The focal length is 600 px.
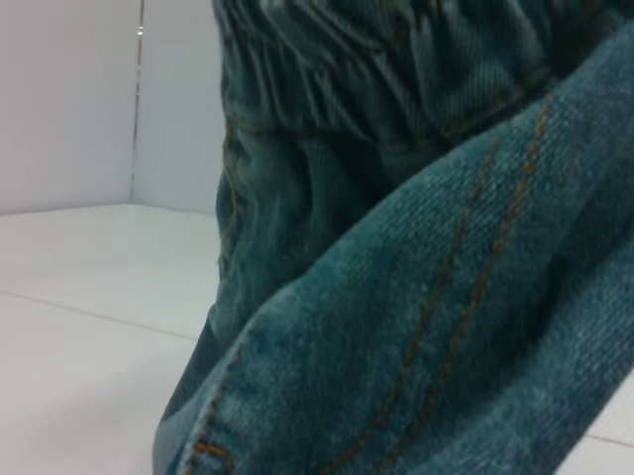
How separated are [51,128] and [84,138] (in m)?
0.073

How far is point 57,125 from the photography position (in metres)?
0.978

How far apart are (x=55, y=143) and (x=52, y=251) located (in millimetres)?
332

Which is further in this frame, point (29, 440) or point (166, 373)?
point (166, 373)

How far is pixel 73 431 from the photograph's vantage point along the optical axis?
0.321 m

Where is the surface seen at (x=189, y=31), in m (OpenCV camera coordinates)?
(-0.241, -0.378, 1.093)

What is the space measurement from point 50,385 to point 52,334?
3.67 inches

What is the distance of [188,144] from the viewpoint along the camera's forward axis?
3.643ft

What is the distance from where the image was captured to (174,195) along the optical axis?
1.126 m

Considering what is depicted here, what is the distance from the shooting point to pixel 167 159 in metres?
1.127

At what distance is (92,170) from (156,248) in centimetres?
34.6

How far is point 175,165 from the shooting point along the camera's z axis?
112.2 cm

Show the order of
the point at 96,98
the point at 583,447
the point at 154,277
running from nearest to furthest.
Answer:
the point at 583,447 < the point at 154,277 < the point at 96,98

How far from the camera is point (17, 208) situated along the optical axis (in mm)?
929

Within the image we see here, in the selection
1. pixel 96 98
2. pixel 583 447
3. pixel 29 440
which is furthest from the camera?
pixel 96 98

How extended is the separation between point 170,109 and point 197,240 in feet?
1.168

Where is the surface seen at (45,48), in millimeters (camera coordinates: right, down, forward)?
(-429, -295, 935)

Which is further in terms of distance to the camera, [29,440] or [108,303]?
[108,303]

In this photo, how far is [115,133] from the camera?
1.096 metres

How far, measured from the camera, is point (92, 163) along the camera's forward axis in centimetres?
105.5

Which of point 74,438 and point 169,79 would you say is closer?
point 74,438

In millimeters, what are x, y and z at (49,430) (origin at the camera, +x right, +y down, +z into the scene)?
(-144, 101, 319)

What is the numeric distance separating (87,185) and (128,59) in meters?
0.246
